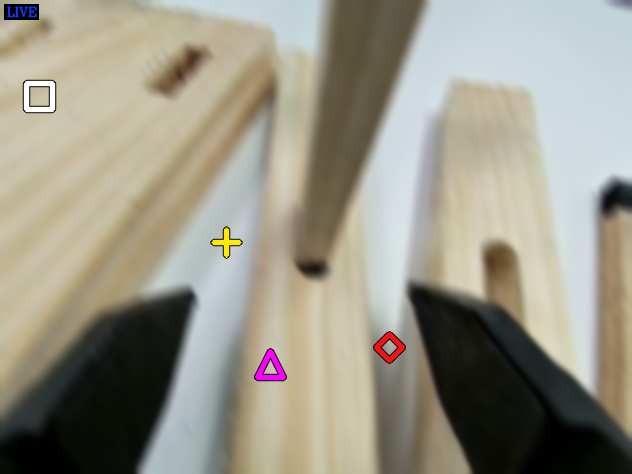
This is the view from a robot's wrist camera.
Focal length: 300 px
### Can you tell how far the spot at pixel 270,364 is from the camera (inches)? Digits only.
3.5

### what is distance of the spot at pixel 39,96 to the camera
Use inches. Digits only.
5.1

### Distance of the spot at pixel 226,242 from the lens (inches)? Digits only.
5.4

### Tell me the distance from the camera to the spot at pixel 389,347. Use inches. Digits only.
4.6

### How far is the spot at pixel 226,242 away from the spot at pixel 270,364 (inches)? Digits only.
2.6

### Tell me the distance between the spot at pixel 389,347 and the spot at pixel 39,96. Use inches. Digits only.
7.2

